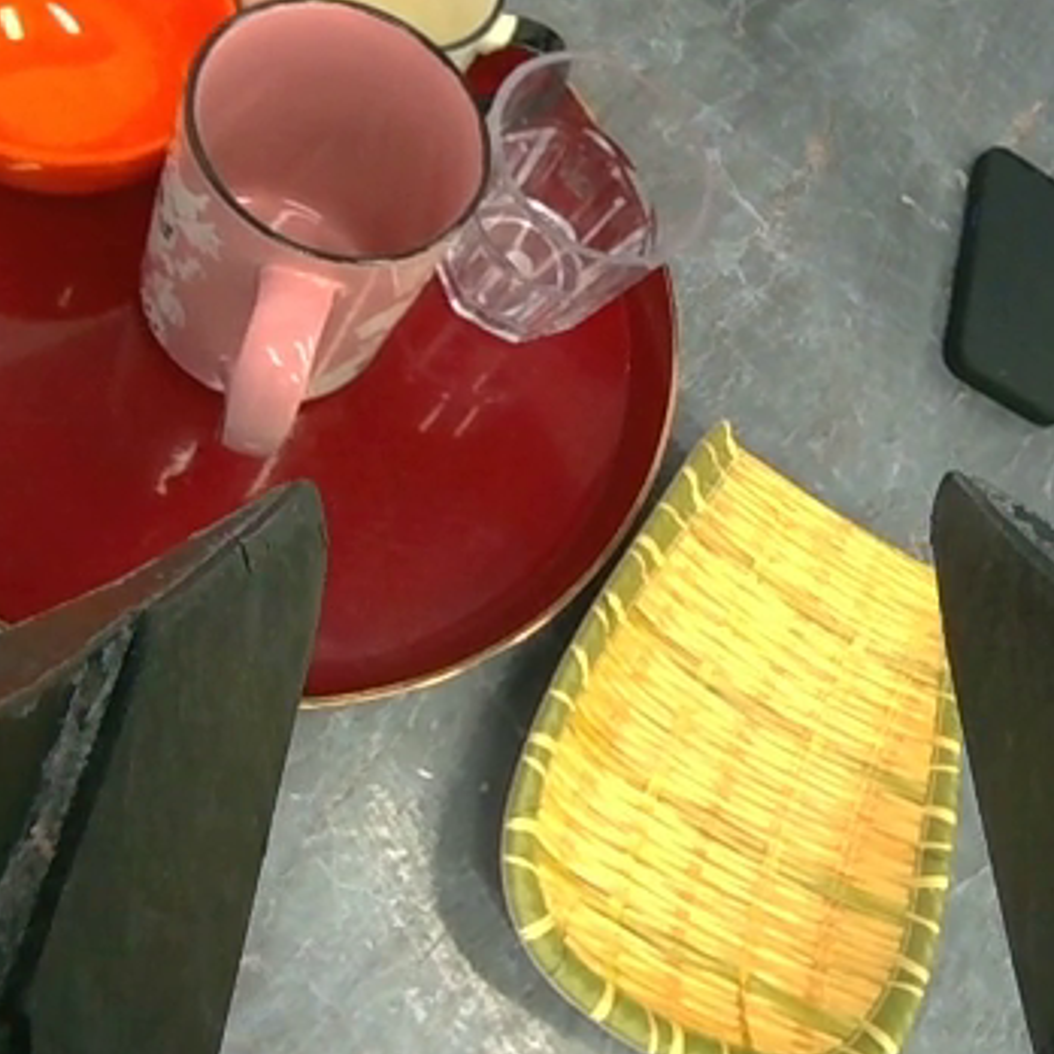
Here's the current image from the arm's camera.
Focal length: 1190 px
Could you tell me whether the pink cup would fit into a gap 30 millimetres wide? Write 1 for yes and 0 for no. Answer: 0
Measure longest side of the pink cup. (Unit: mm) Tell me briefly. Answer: Maybe 135 millimetres.
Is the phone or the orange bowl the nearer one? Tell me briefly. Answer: The orange bowl, by the look of it.
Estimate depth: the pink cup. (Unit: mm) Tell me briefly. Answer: Close to 403 millimetres.
